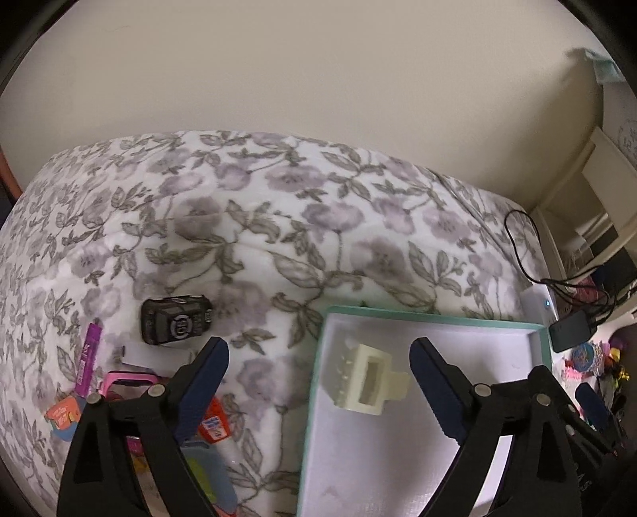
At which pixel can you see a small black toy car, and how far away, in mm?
[176,323], 147 mm

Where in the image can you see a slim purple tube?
[88,358]

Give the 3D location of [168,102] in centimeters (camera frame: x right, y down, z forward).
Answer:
(-27.6, -31.6, 30.5)

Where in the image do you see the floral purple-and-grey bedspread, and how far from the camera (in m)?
(247, 223), 0.252 m

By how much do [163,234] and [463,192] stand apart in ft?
1.46

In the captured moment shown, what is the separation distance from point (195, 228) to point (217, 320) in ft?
0.35

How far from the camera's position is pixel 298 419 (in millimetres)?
174

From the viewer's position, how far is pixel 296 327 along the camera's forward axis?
0.21 meters

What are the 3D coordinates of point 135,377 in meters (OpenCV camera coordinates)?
(-0.149, 0.086, 0.146)

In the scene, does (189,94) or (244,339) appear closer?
(244,339)

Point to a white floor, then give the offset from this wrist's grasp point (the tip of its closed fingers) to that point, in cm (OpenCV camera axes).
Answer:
[477, 351], offset (17.4, 5.0, 8.3)

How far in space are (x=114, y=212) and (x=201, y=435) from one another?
1.010 ft

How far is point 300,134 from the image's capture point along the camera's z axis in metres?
0.36

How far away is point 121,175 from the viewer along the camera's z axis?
285 millimetres

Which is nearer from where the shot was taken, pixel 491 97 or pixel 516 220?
pixel 491 97

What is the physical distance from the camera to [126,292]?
20.3 cm

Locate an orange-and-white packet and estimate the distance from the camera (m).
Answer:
(214,423), 0.148 m

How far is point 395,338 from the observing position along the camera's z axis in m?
0.21

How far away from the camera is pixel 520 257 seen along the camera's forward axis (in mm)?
298

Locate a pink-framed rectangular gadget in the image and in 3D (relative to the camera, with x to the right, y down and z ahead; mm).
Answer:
(126,380), at (-156, 87, 139)

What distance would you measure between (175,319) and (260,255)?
0.11m

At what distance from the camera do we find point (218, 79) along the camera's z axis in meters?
0.28
